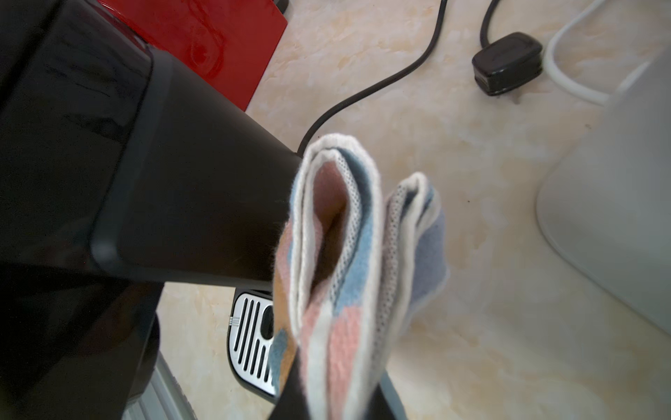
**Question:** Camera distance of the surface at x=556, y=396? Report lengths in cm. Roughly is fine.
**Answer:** 15

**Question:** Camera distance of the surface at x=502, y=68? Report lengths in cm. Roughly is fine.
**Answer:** 18

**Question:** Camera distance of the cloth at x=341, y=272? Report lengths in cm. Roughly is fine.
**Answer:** 7

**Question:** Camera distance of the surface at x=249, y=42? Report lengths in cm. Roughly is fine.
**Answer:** 38

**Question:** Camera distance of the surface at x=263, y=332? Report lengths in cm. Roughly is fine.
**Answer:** 23

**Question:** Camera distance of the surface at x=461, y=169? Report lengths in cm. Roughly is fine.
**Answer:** 21

